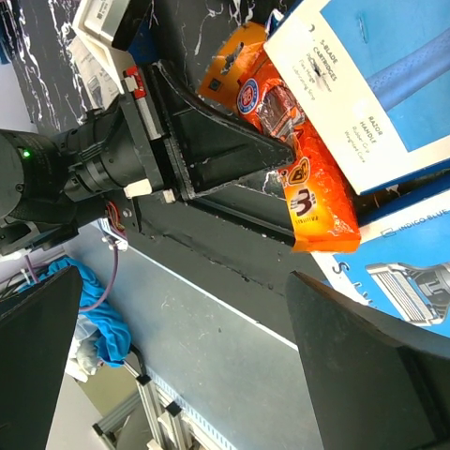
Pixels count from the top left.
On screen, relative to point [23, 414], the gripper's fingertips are higher.
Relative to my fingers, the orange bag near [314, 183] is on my right.
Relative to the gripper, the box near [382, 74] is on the right.
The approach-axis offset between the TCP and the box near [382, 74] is 3.9 inches.
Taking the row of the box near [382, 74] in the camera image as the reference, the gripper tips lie below it.
